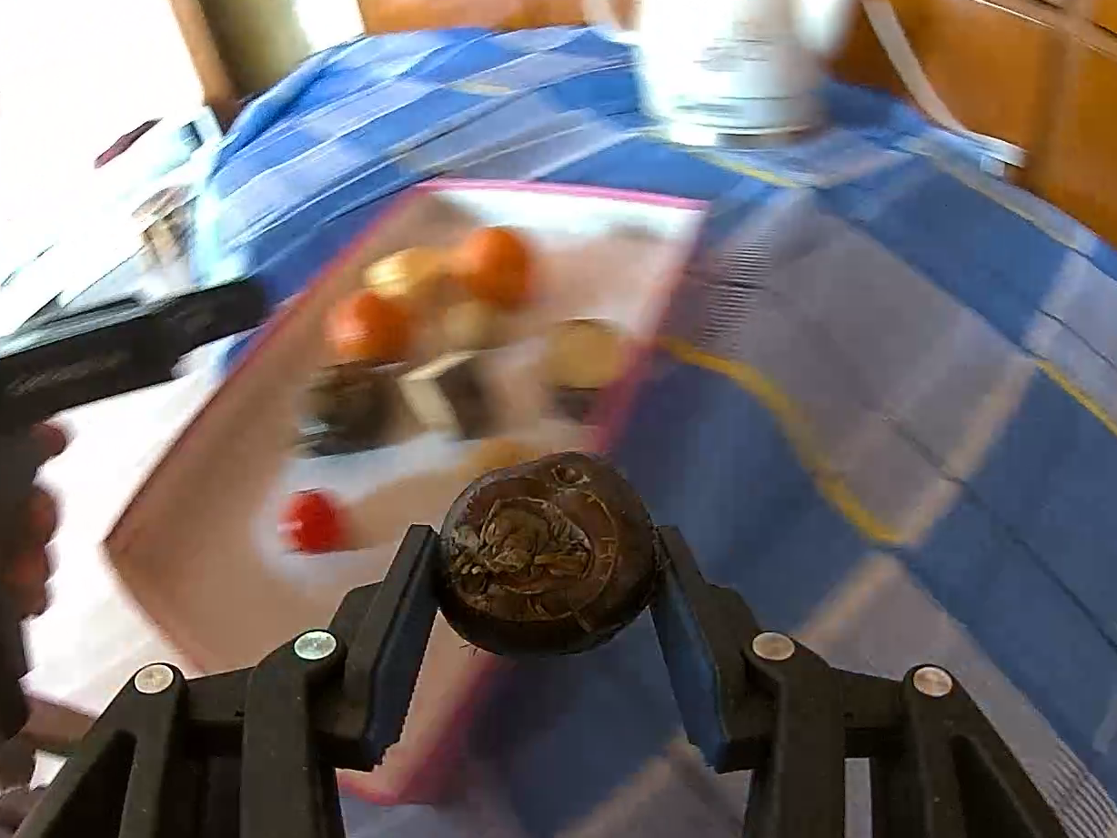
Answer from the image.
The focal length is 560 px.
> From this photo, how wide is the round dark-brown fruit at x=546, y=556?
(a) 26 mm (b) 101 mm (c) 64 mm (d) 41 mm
(d) 41 mm
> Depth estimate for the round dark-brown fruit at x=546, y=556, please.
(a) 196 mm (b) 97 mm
(b) 97 mm
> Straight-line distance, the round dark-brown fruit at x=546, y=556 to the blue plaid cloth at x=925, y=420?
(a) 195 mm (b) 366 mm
(a) 195 mm
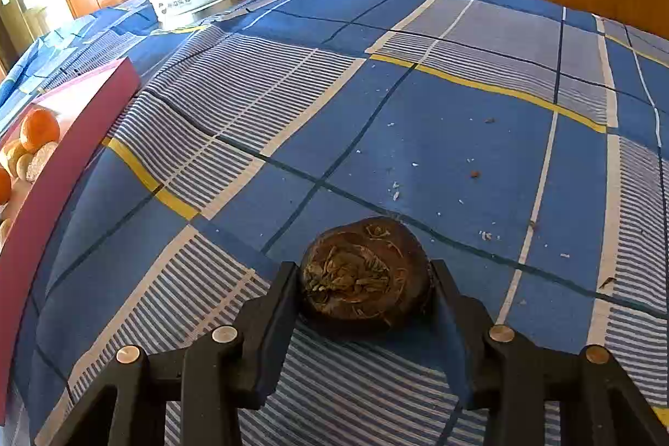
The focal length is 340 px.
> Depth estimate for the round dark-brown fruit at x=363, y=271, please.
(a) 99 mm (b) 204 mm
(a) 99 mm
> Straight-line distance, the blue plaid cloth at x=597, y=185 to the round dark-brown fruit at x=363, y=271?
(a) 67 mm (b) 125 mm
(b) 125 mm
